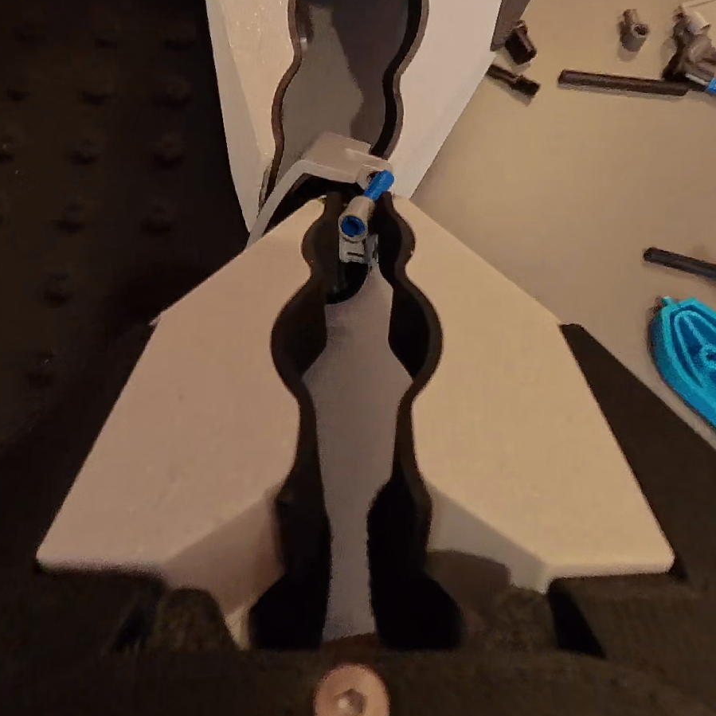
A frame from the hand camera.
How far from the camera would you say the panel at <327, 152> is (cm)?
The image puts the panel at <327, 152> at a depth of 15.1 centimetres.
How far from the camera would you say the spot at <620, 88> is (cm)?
The image puts the spot at <620, 88> at a depth of 22.1 centimetres.
How far from the camera would you say the spot at <116, 698> is (cm)?
The image puts the spot at <116, 698> at a depth of 5.4 centimetres.
How far from the camera would you say the spot at <589, 639> is (cm)?
The image puts the spot at <589, 639> at a depth of 6.4 centimetres.
